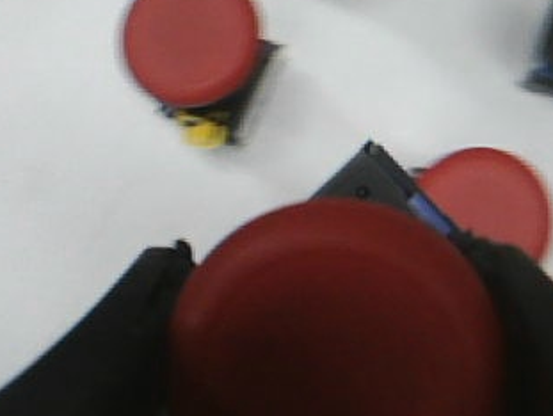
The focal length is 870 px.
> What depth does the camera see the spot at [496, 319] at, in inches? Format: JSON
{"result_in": 4.1}
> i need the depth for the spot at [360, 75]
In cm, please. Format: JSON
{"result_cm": 29.9}
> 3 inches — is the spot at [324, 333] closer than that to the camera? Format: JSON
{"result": false}
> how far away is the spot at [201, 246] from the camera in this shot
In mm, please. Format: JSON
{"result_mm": 299}
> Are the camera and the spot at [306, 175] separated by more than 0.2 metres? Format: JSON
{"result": true}
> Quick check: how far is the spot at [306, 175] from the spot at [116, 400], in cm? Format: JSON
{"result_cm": 21.6}
